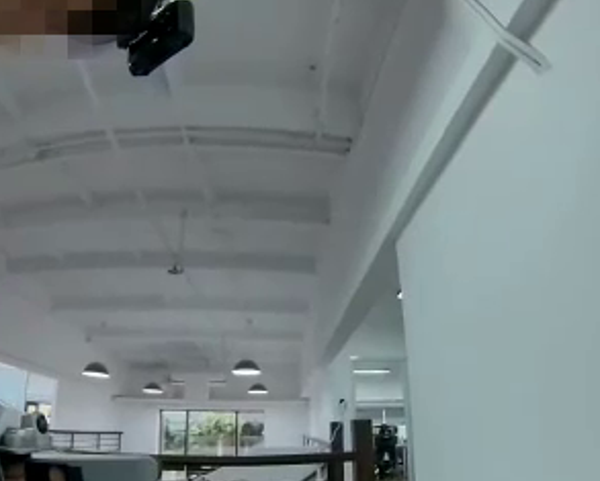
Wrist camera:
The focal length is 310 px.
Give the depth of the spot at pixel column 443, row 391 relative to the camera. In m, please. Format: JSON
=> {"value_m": 0.89}
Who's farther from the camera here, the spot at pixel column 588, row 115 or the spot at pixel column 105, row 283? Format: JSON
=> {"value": "spot at pixel column 105, row 283"}
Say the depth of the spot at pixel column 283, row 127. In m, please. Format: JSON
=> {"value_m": 2.57}
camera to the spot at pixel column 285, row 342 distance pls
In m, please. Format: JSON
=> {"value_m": 5.85}
